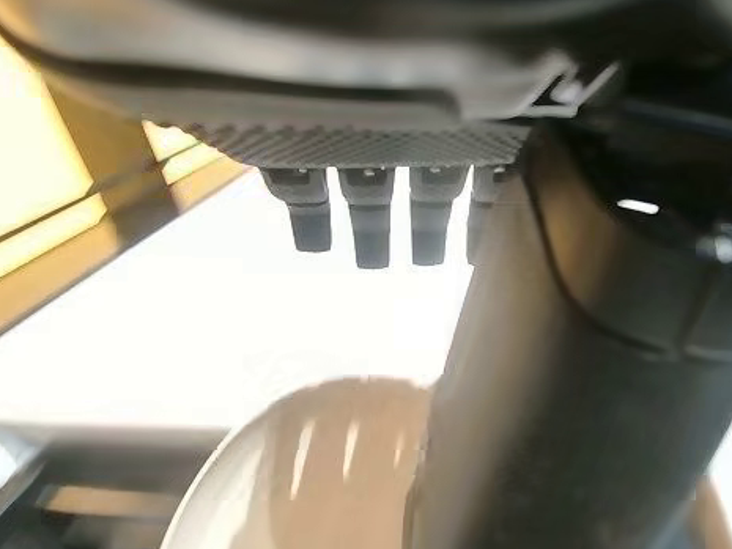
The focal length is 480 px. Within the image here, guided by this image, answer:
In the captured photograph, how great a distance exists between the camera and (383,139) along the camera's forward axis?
7.8 centimetres

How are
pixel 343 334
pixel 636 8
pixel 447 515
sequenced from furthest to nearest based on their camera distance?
pixel 343 334 > pixel 447 515 > pixel 636 8

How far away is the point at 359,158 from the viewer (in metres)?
0.085

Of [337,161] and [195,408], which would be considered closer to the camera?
[337,161]

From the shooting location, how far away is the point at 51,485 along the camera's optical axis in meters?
0.335

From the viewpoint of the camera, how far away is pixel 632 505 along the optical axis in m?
0.056

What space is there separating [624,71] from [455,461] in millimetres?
54

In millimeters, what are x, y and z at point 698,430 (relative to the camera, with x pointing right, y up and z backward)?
(38, -18, -50)

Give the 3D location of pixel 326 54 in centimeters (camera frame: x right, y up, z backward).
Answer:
(-0.4, 2.2, -4.9)

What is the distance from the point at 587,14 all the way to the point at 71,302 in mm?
570

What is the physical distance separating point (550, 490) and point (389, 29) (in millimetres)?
56

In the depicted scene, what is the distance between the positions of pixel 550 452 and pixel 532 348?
0.044 feet

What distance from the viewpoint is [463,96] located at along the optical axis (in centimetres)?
5.3

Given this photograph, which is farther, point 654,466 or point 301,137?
point 301,137

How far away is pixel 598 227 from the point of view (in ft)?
0.151

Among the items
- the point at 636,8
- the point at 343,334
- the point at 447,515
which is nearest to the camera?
the point at 636,8

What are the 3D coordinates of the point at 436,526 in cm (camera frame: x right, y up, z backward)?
(1.1, -4.0, -7.5)

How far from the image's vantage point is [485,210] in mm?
126

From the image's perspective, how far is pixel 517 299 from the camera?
0.055 m

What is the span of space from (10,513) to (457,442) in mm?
369

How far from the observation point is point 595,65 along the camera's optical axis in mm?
48

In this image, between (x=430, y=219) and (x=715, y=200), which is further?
(x=430, y=219)
